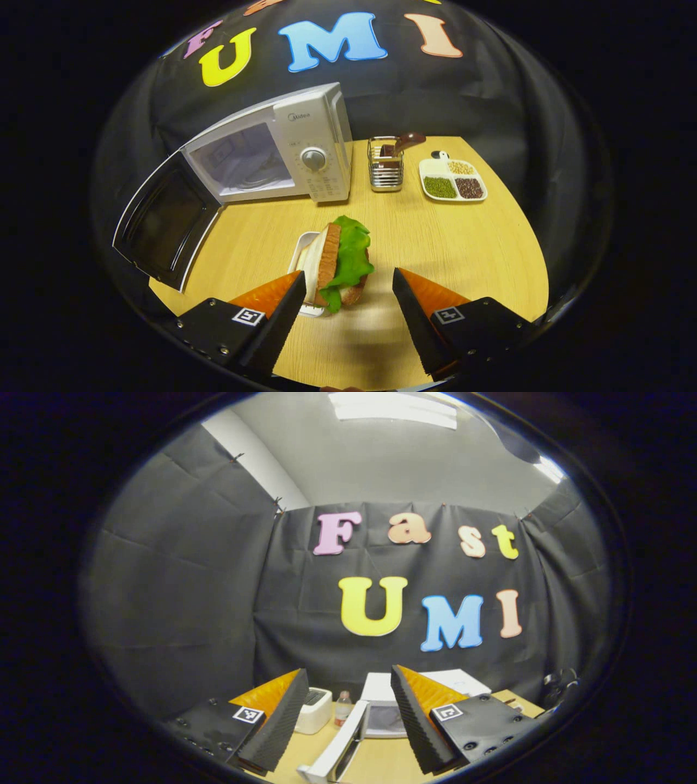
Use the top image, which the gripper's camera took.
Where along the depth axis is the pale wooden counter located at x=436, y=245, counting from the camera in mm? No need to be exact. Just the number.
269
what is distance of the spot at pixel x=211, y=273 to the camera
Answer in mm. No need to be exact. Just the number.
288
Say the depth of the spot at pixel x=353, y=314. Answer in mm. No need to be exact. Just the number.
212
Where along the depth axis is the spot at pixel x=233, y=198, counting from the camera in mm? No need to be exact. Just the number.
454
